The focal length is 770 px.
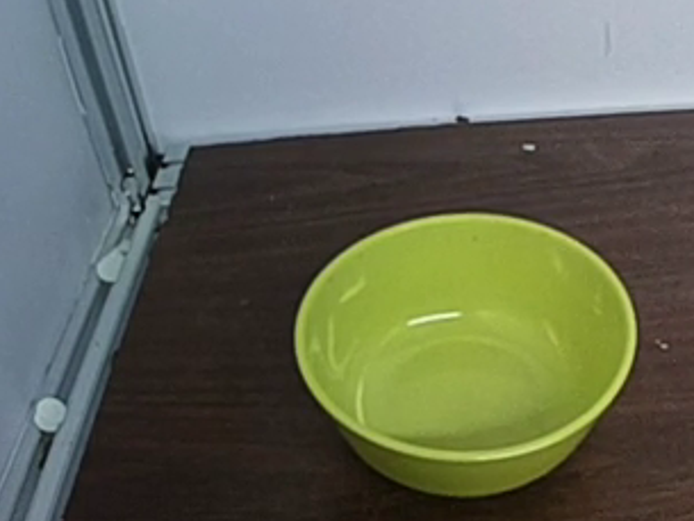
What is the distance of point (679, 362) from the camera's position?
0.289 meters

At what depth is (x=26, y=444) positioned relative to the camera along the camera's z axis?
0.350 metres

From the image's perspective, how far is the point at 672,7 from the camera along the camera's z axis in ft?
1.390

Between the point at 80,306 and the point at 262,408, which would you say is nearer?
the point at 262,408

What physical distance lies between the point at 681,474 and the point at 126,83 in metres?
0.380

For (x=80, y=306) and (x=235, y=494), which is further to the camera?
(x=80, y=306)

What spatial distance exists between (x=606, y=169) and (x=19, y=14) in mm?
327

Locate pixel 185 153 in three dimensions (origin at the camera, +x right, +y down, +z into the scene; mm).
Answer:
(-106, -70, 491)

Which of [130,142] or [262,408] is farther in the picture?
[130,142]

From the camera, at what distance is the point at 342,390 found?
0.881ft

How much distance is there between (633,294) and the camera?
1.053 ft

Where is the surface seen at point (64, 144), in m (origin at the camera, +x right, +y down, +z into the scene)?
(-0.164, -0.067, 0.422)

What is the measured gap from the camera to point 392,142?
438mm

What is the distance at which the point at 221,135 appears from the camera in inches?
19.50

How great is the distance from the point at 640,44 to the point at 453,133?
0.442ft

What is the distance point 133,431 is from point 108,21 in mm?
260

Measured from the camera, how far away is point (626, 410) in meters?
0.276

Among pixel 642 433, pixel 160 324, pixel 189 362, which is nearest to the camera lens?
pixel 642 433

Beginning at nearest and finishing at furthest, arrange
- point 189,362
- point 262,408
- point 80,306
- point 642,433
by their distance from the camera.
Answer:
point 642,433 → point 262,408 → point 189,362 → point 80,306

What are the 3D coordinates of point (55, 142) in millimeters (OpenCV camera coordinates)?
(-166, -67, 411)

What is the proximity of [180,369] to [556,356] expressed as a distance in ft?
0.508

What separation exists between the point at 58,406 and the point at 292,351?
0.136 meters

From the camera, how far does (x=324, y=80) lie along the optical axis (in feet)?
1.538
